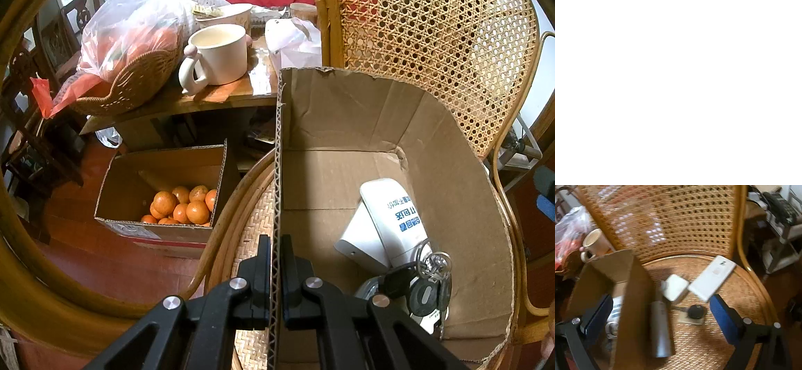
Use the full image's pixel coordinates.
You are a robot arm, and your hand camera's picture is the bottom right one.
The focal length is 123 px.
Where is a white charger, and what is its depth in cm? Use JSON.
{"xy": [675, 289], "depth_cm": 23.6}
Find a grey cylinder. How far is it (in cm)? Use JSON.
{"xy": [661, 329], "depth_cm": 18.9}
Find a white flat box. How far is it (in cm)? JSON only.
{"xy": [712, 280], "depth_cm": 22.5}
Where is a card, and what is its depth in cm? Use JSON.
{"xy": [683, 319], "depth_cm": 21.1}
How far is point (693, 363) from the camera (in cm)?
14.7
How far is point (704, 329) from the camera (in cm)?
18.3
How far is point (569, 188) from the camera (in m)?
1.479
